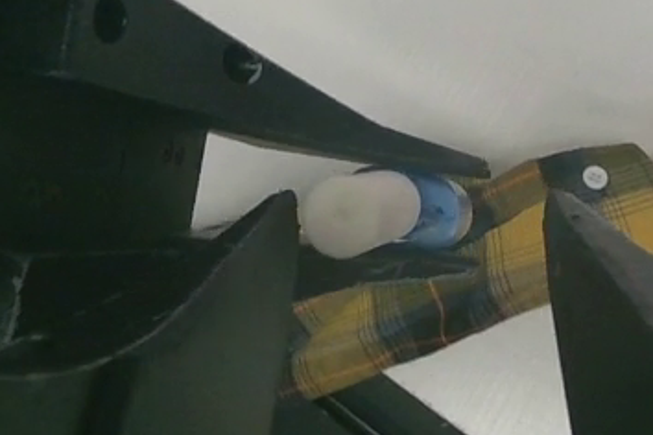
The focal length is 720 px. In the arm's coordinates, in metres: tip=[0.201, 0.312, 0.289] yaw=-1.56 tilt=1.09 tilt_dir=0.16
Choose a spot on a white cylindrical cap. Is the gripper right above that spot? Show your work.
White cylindrical cap: at (364, 211)
Spot straight below the gripper: (462, 219)
Gap right in the image ≈ -0.014 m
Gap up in the image ≈ 0.000 m
Image right, in the arm's axes = (cos(yaw), sin(yaw)) = (cos(-1.56), sin(-1.56)) = (0.011, -1.000)
Image up, in the arm's axes = (-sin(yaw), cos(yaw)) = (1.000, 0.011)
Move = gap right × image right + gap up × image up = -0.014 × (0.011, -1.000) + 0.000 × (1.000, 0.011) = (0.000, 0.014) m
Goal = tip + move = (0.201, 0.312) + (0.000, 0.014) = (0.201, 0.326) m
Length of the move = √(0.000² + 0.014²) = 0.014 m
Lined up (within 0.02 m)? 0.014 < 0.02, so yes
